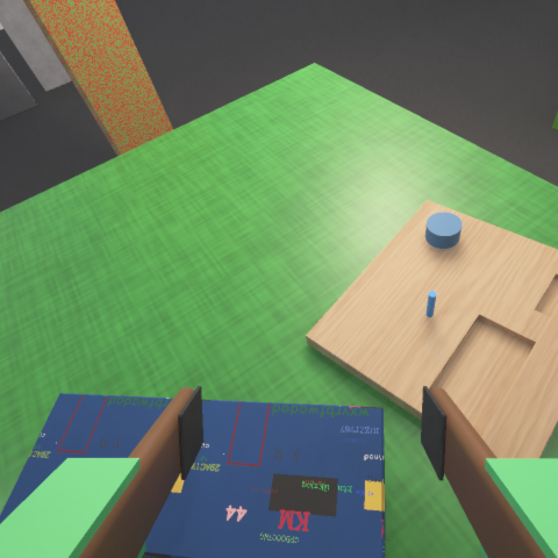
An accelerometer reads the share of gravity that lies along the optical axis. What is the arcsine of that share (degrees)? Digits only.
50
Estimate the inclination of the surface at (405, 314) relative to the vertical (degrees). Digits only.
90
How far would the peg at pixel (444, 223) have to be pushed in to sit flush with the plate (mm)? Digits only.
15
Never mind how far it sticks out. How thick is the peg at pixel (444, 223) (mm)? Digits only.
28
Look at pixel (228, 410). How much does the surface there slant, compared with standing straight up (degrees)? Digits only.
90
